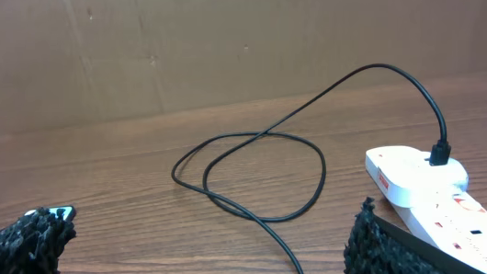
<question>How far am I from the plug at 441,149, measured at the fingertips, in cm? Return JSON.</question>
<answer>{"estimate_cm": 27.8}</answer>
